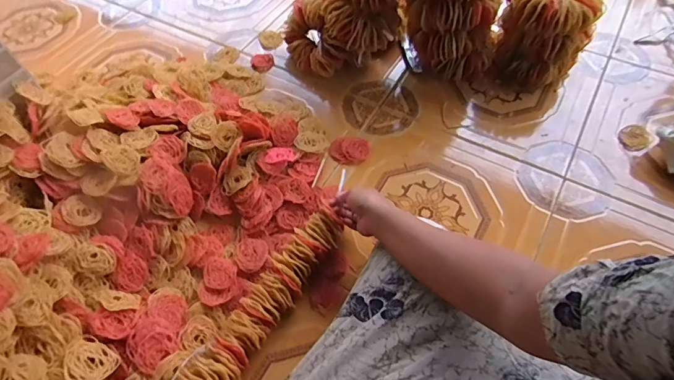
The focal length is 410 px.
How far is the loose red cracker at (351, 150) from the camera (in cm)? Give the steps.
Opposite edges: (328, 150), (370, 150)
Actual size ≈ 8.6 cm
Size in pixels = 370 - 328 = 42 px
Depth = focal length · actual size / size in pixels = 410 · 8.6 / 42 = 84.0 cm
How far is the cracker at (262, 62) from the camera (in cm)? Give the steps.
Opposite edges: (250, 63), (274, 63)
Actual size ≈ 5.9 cm
Size in pixels = 274 - 250 = 24 px
Depth = focal length · actual size / size in pixels = 410 · 5.9 / 24 = 100.8 cm
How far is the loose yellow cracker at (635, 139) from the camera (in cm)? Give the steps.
Opposite edges: (617, 138), (653, 138)
Actual size ≈ 7.2 cm
Size in pixels = 653 - 617 = 36 px
Depth = focal length · actual size / size in pixels = 410 · 7.2 / 36 = 82.0 cm
